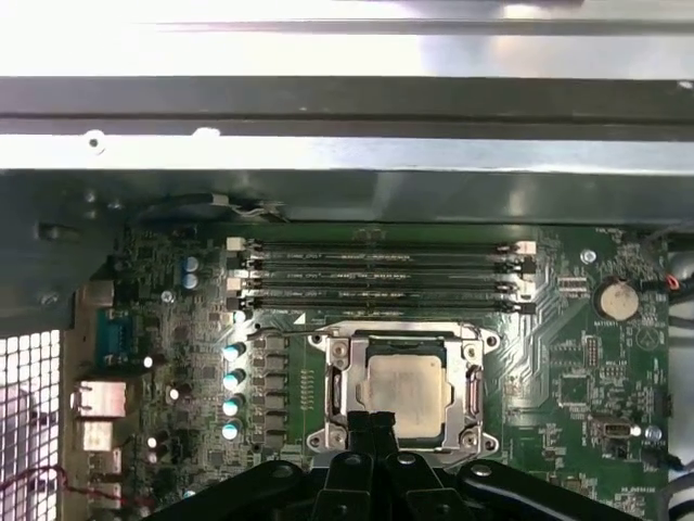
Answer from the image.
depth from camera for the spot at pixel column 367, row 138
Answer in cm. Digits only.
8.5
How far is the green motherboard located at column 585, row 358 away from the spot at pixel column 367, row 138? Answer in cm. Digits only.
20.6
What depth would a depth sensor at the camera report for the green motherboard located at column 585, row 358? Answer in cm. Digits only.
23.0
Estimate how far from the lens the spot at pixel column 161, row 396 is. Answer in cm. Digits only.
23.3
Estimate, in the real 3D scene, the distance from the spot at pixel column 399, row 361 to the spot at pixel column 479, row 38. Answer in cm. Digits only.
19.8
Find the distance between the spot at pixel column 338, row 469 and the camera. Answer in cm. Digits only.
11.0
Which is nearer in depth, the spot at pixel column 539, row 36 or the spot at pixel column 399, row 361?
spot at pixel column 399, row 361
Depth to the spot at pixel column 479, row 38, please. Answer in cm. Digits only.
25.9
